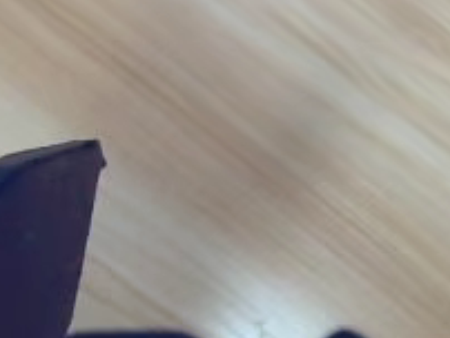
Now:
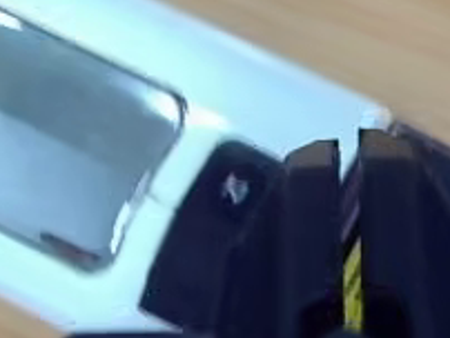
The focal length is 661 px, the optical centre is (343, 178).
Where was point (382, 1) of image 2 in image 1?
out of view
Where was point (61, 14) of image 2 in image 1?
out of view
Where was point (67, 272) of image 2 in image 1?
out of view
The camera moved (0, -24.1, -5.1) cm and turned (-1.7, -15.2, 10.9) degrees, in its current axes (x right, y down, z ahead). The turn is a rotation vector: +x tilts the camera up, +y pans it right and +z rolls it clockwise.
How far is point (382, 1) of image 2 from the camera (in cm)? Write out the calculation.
Same point in image 1: out of view, so can't triangulate
Estimated depth ≈ 39.0 cm
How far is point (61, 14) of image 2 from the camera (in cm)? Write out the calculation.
Same point in image 1: out of view, so can't triangulate
Estimated depth ≈ 17.6 cm
